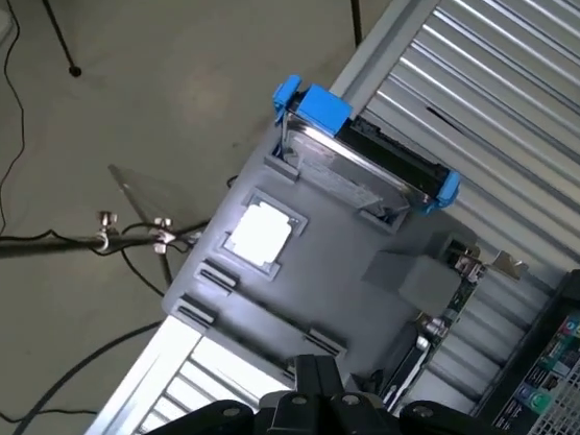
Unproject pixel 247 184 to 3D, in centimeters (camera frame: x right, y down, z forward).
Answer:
(-3.9, -3.1, 37.6)

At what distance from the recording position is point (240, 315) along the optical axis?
0.370 m

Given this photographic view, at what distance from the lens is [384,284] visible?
304 millimetres

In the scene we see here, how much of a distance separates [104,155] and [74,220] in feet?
0.705

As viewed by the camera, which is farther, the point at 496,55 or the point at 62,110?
the point at 62,110

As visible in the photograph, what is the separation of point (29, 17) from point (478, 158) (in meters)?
1.445

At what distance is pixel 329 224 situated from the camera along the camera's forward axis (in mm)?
377

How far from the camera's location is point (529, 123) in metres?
0.393

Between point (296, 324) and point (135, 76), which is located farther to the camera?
point (135, 76)

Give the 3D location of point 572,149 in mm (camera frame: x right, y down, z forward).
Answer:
(269, -65, 392)

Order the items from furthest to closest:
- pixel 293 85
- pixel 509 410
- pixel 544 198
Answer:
pixel 544 198 > pixel 509 410 > pixel 293 85

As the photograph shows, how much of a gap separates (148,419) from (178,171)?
945mm

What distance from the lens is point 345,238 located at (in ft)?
1.237

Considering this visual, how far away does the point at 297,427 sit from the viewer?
0.302ft

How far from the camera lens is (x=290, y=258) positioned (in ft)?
1.227

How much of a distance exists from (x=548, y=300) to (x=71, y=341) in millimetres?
1248

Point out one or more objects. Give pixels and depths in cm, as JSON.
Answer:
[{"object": "grey tray", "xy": [335, 271], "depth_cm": 37.5}]

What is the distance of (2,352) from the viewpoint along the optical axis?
1.201 meters
